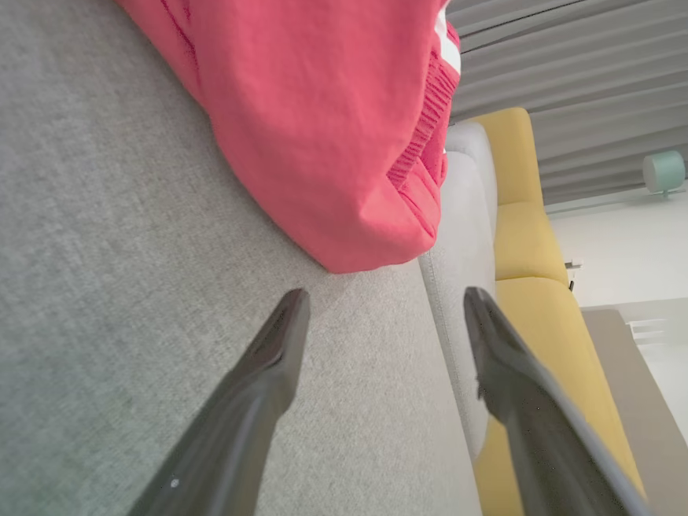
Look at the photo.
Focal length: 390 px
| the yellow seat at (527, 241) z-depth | 1.99 metres |
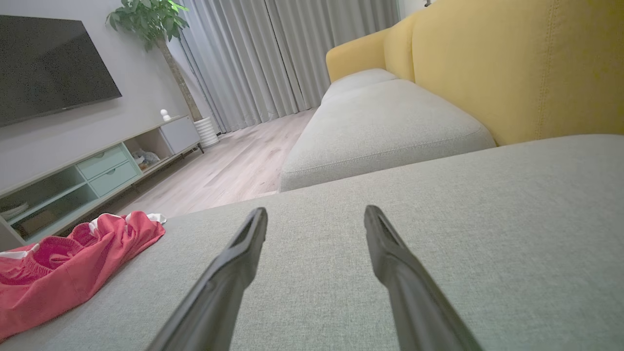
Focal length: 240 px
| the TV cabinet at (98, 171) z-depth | 1.85 metres |
